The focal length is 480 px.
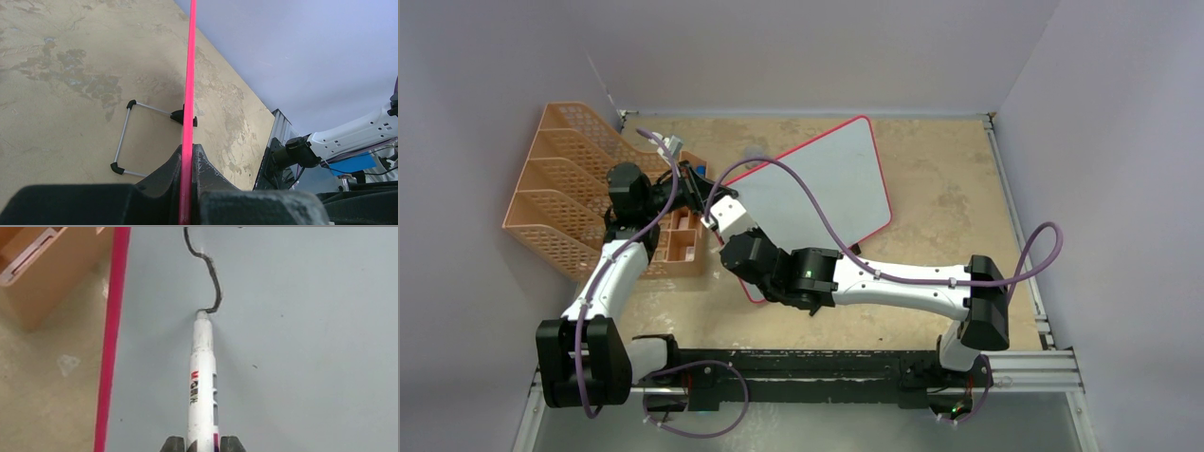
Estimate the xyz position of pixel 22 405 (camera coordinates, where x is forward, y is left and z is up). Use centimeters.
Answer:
(35.5, 13.1, -5.0)

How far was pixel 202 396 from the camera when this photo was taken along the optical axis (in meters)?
0.16

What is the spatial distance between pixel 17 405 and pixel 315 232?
10.28 inches

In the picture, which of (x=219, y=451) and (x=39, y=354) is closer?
(x=219, y=451)

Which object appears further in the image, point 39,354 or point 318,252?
point 39,354

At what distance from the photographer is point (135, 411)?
24.5cm

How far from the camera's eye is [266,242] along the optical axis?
0.19 m

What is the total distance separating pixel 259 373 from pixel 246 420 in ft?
0.10

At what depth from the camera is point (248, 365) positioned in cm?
22.6

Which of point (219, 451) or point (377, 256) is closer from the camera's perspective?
point (219, 451)

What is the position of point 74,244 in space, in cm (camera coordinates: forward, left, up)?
(33.7, 8.4, 6.3)

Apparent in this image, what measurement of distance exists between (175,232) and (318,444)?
0.14 metres

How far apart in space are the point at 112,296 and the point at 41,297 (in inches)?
6.36

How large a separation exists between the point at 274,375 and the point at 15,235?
0.859 ft

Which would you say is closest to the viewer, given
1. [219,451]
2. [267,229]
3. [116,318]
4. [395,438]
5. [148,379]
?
[219,451]

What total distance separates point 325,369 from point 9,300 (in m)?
0.20

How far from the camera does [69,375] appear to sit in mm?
368

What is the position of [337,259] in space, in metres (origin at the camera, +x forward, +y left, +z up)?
(0.194, -0.055, 0.031)

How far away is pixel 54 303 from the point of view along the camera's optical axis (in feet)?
1.23

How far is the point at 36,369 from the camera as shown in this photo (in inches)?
14.40

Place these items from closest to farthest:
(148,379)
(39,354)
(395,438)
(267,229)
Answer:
1. (267,229)
2. (148,379)
3. (395,438)
4. (39,354)

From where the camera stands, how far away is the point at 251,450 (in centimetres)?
26.1

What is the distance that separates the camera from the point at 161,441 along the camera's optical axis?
25.6cm
